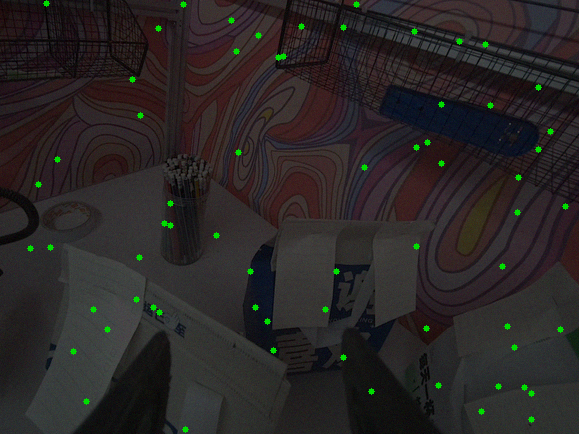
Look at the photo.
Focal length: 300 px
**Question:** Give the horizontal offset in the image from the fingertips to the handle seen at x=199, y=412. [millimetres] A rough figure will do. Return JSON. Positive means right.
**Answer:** {"right_mm": -41}

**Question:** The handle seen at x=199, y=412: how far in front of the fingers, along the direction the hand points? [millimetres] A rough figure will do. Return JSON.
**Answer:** {"estimate_mm": 50}

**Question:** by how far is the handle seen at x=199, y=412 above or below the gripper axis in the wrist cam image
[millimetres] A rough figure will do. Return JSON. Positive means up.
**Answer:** {"up_mm": -136}

